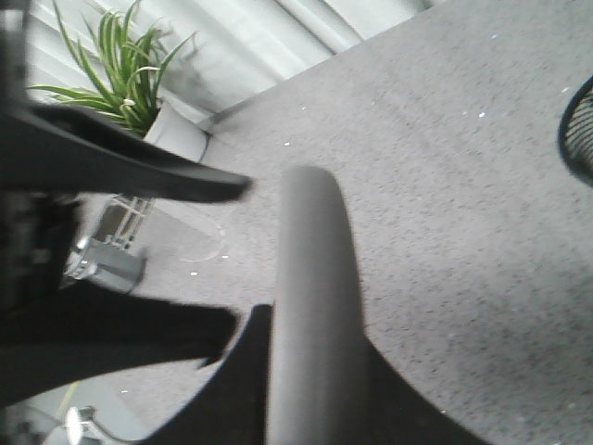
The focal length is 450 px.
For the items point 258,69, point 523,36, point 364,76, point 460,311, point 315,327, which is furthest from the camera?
point 258,69

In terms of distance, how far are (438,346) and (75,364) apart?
0.28 metres

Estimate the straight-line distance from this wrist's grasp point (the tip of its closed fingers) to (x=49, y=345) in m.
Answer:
0.08

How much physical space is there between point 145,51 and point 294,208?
92.6 centimetres

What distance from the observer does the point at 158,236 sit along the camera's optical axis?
1.00 metres

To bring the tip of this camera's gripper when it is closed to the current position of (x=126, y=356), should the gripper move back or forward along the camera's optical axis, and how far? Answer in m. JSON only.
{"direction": "forward", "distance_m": 0.021}

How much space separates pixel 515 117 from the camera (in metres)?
0.41

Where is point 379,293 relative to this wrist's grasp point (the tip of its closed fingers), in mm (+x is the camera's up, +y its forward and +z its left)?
(-43, 306, -73)

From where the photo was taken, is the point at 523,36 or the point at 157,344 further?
the point at 523,36

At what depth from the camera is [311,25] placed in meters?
0.73

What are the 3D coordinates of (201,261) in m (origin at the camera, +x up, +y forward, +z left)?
(-0.082, 0.761, 0.165)

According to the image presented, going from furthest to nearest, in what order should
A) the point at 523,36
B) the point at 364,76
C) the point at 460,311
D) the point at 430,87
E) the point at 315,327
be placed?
the point at 364,76 → the point at 430,87 → the point at 523,36 → the point at 460,311 → the point at 315,327

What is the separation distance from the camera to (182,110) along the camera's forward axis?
117.9cm

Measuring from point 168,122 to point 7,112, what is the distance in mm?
918

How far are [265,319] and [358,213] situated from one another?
1.352ft

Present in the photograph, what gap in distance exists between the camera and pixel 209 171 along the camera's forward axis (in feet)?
0.52

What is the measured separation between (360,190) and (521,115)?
18.4 centimetres

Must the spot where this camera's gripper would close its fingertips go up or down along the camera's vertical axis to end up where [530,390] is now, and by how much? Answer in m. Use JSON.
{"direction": "down", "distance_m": 0.080}

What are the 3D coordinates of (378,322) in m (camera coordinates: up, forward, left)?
(-0.098, 0.407, -0.070)

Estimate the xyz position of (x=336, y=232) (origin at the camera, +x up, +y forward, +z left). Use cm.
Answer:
(-0.4, 8.4, -0.7)

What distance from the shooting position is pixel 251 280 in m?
0.61

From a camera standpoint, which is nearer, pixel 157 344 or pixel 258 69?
pixel 157 344

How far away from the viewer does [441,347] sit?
0.35 metres

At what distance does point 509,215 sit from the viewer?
362 millimetres

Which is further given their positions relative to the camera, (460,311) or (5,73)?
(460,311)

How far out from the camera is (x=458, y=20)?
546mm
